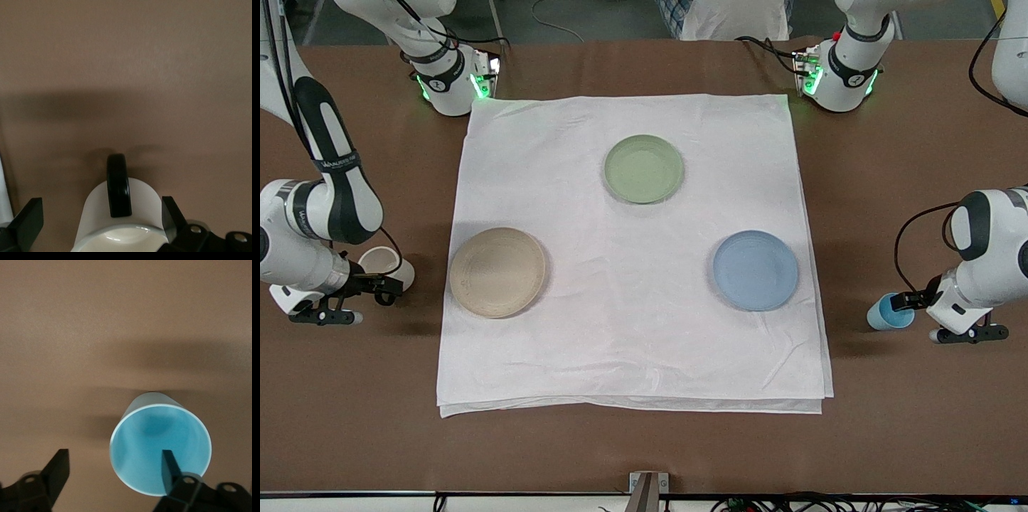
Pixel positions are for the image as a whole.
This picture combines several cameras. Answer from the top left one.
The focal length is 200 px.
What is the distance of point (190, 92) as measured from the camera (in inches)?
8.37

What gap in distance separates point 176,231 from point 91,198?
113 millimetres

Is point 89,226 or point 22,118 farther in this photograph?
point 22,118

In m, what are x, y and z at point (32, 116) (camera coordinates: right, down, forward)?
(-0.097, -0.010, 0.207)

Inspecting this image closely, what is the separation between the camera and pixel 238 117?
22.1 centimetres

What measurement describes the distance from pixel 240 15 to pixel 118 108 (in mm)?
149

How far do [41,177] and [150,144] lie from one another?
0.411ft

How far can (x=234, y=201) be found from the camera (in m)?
0.240

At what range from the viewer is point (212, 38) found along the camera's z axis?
204 mm

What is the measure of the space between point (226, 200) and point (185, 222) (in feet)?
0.497

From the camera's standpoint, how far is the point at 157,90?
0.689 feet

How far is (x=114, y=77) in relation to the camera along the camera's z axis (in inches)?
8.07

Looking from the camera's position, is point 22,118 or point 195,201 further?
point 195,201

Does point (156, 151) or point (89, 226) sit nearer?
point (89, 226)

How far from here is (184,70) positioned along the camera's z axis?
0.208 m

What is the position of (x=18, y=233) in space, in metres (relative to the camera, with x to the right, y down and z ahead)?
(-0.061, 0.061, 0.110)

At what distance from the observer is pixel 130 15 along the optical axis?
195 millimetres
